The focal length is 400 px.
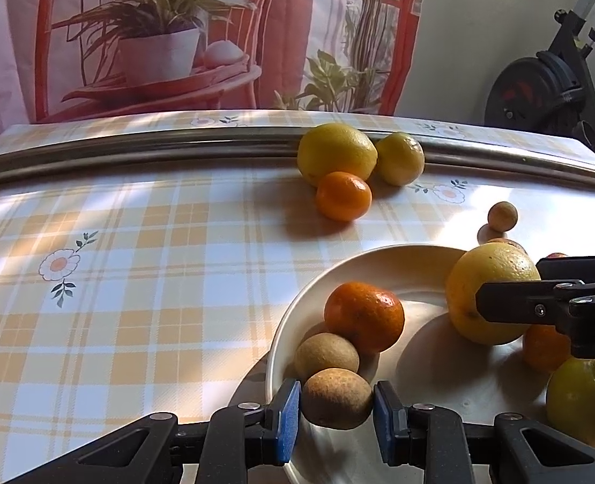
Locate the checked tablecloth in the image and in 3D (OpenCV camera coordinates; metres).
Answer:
[127, 264], at (-0.110, 0.012, 0.244)

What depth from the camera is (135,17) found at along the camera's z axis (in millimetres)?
507

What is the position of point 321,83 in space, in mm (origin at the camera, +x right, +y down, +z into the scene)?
(49, -362, 867)

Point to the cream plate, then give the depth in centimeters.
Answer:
(288,328), 18.2 centimeters

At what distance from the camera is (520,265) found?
7.00 inches

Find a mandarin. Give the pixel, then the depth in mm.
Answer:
(364, 316), 179 mm

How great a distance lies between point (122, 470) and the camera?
0.06m

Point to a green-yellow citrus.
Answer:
(587,399)

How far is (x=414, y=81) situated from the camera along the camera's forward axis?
137.7cm

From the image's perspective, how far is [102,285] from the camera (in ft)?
0.75

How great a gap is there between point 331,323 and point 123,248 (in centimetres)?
15.6

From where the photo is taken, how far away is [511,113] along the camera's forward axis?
4.034 ft

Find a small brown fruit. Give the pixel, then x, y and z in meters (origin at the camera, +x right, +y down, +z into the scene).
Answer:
(336, 396), at (0.013, 0.054, 0.134)

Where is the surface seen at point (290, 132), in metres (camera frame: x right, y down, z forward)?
(-0.007, -0.097, 0.348)

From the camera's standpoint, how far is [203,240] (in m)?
0.27

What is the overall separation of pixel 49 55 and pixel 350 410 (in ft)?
1.96

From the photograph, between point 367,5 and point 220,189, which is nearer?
point 220,189

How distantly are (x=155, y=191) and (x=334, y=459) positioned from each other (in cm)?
24.4

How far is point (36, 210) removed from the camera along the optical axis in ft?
0.93

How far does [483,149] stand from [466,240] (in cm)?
14.1

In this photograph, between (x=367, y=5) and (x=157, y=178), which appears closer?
(x=157, y=178)

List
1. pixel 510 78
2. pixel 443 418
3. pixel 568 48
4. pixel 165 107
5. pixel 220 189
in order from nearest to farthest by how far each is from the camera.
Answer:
pixel 443 418 → pixel 220 189 → pixel 165 107 → pixel 568 48 → pixel 510 78
